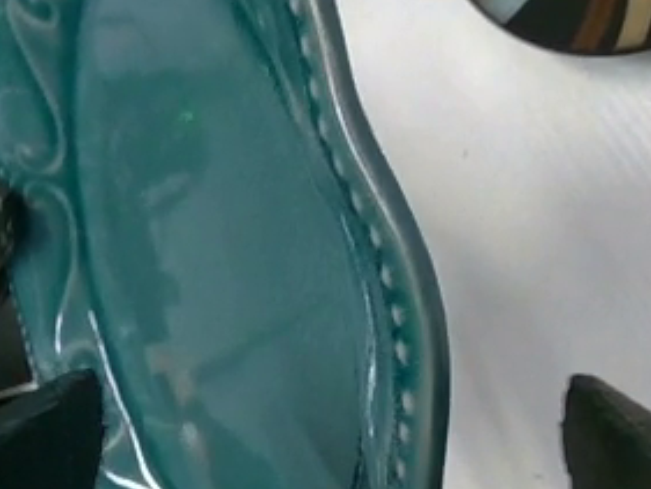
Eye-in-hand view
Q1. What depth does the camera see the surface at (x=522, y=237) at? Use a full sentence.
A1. The estimated depth of the surface at (x=522, y=237) from the camera is 39.3 cm.

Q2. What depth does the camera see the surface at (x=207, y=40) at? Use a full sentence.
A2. The estimated depth of the surface at (x=207, y=40) from the camera is 17.8 cm.

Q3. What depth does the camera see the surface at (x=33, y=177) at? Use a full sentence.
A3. The estimated depth of the surface at (x=33, y=177) from the camera is 24.5 cm.

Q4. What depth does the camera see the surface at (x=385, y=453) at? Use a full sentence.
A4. The estimated depth of the surface at (x=385, y=453) from the camera is 10.5 cm.

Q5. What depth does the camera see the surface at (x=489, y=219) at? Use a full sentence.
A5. The estimated depth of the surface at (x=489, y=219) from the camera is 40.7 cm.

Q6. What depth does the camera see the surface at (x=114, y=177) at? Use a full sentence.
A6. The estimated depth of the surface at (x=114, y=177) from the camera is 22.1 cm.

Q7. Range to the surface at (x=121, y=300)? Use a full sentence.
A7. The distance between the lens and the surface at (x=121, y=300) is 22.9 cm.

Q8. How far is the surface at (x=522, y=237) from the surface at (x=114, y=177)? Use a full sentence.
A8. The distance of the surface at (x=522, y=237) from the surface at (x=114, y=177) is about 21.9 cm.

